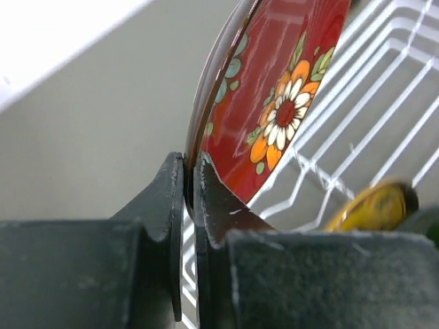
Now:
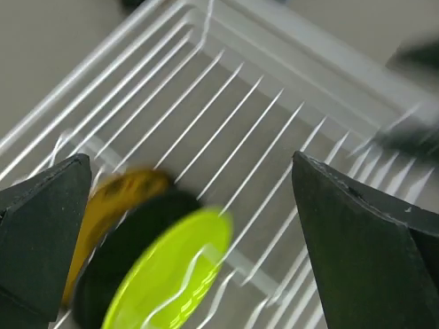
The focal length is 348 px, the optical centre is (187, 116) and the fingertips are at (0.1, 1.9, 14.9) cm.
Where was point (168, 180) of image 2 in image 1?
[404, 194]
